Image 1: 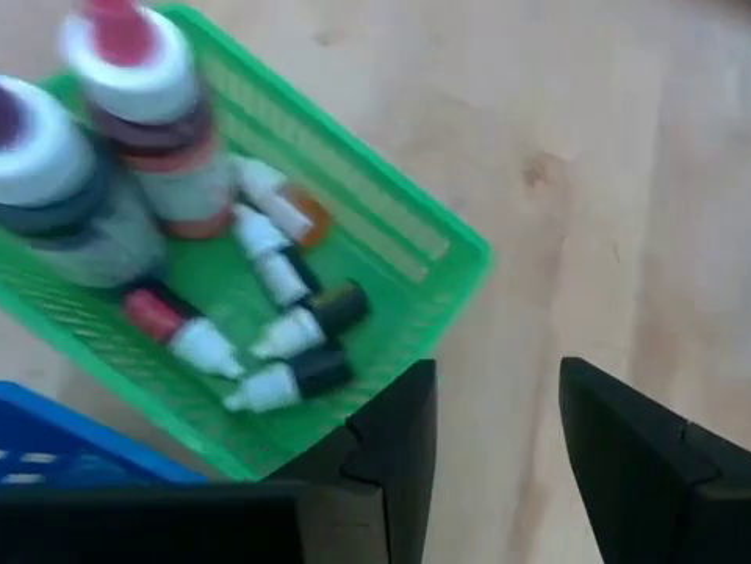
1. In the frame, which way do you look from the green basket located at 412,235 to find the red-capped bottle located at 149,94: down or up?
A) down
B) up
B)
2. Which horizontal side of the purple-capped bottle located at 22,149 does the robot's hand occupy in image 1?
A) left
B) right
B)
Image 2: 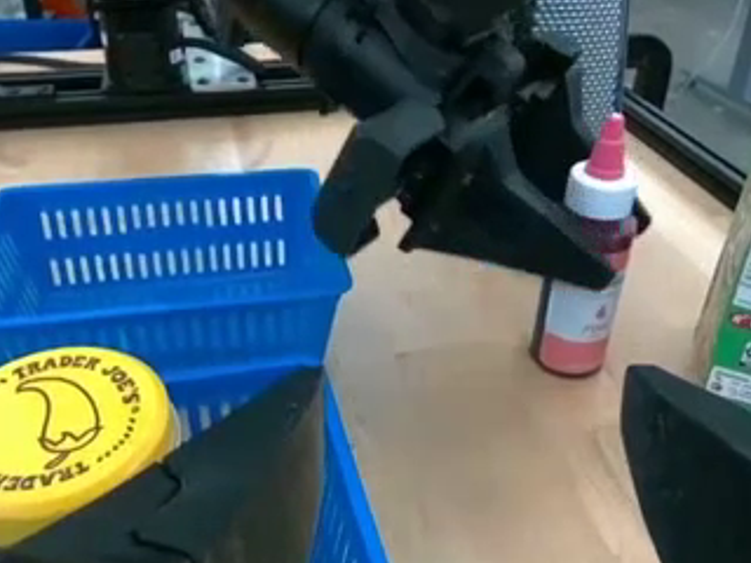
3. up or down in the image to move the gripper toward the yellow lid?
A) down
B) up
A)
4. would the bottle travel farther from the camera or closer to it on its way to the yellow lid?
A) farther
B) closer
B)
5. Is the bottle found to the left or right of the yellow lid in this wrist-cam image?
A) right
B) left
A)
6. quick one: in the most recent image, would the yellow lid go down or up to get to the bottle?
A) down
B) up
B)
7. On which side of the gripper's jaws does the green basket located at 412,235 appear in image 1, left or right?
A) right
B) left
B)
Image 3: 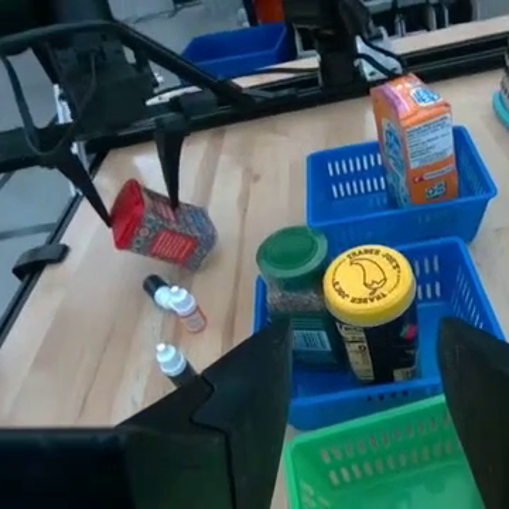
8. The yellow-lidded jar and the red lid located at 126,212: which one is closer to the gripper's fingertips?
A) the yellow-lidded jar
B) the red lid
A)
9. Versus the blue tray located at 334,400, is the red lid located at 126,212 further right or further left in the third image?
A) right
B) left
B)
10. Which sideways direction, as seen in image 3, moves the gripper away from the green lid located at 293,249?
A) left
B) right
B)
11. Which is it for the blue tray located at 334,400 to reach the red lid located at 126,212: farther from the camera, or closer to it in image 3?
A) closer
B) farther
B)
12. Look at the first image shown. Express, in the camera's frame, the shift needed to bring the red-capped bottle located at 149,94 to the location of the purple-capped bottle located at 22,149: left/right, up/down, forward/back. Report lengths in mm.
Left by 20mm, down by 18mm, back by 16mm
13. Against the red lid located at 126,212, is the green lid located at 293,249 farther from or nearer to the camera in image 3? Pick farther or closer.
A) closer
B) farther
A)
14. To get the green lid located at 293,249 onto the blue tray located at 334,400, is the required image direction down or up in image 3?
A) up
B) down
B)
